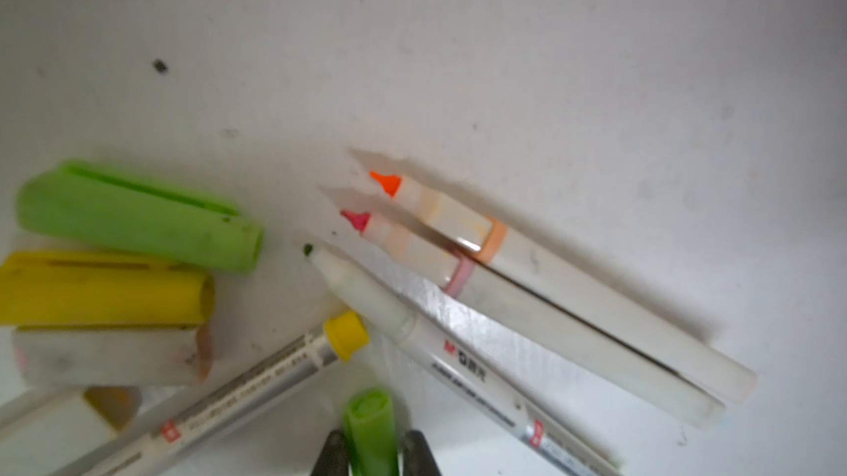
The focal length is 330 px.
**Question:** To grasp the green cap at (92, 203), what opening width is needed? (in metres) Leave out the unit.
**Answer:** 0.014

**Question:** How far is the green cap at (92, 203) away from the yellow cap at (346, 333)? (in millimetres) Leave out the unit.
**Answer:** 56

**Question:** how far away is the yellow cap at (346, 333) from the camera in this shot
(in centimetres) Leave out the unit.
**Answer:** 7.9

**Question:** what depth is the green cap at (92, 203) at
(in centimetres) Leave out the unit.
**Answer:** 6.2

